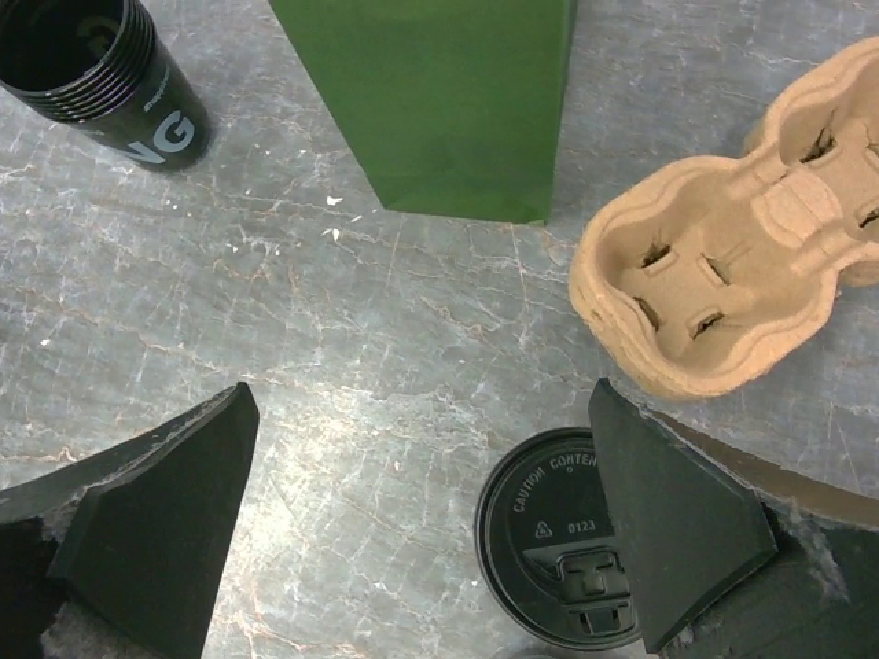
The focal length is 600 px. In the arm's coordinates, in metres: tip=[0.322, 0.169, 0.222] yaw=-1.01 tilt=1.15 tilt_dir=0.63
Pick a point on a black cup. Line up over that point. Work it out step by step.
Black cup: at (73, 51)
Spot straight below the gripper: (477, 451)
Offset right in the image ≈ -0.248 m
Offset up in the image ≈ 0.248 m
Image right, in the arm's axes = (cos(yaw), sin(yaw)) = (cos(-1.01), sin(-1.01)) = (0.532, -0.847)
Image up, in the arm's axes = (-sin(yaw), cos(yaw)) = (0.847, 0.532)
Move = offset right * image right + offset up * image up = -0.248 * (0.532, -0.847) + 0.248 * (0.847, 0.532) = (0.078, 0.342) m
Goal = tip + move = (0.322, 0.169) + (0.078, 0.342) = (0.400, 0.511) m
Distance to move = sqrt(0.078^2 + 0.342^2) = 0.351 m
Lined up before the move (within 0.02 m)? 0.351 >= 0.02, so no
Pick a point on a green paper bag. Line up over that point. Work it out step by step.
Green paper bag: at (437, 72)
Spot straight below the gripper: (477, 451)
Offset right in the image ≈ -0.003 m
Offset up in the image ≈ 0.144 m
Image right, in the arm's axes = (cos(yaw), sin(yaw)) = (cos(-1.01), sin(-1.01)) = (0.532, -0.847)
Image up, in the arm's axes = (-sin(yaw), cos(yaw)) = (0.847, 0.532)
Move = offset right * image right + offset up * image up = -0.003 * (0.532, -0.847) + 0.144 * (0.847, 0.532) = (0.120, 0.079) m
Goal = tip + move = (0.322, 0.169) + (0.120, 0.079) = (0.442, 0.248) m
Distance to move = sqrt(0.120^2 + 0.079^2) = 0.144 m
Lined up before the move (within 0.02 m)? 0.144 >= 0.02, so no
